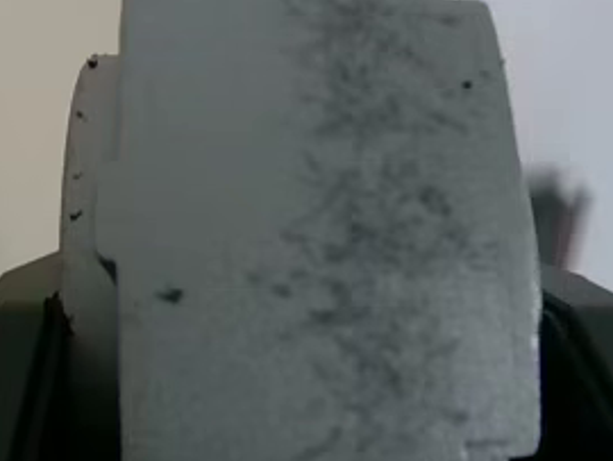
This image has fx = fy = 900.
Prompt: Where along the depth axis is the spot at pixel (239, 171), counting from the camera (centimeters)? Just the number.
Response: 6.7

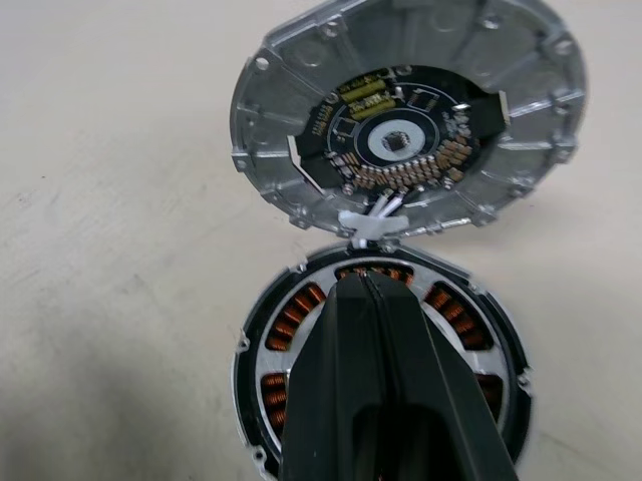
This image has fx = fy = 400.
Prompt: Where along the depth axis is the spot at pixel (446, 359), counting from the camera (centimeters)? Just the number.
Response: 6.5

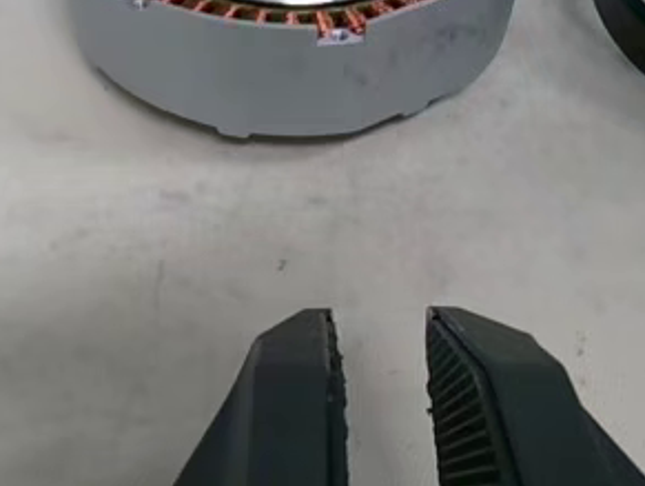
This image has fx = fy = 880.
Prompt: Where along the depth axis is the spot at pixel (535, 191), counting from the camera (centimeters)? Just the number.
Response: 15.3

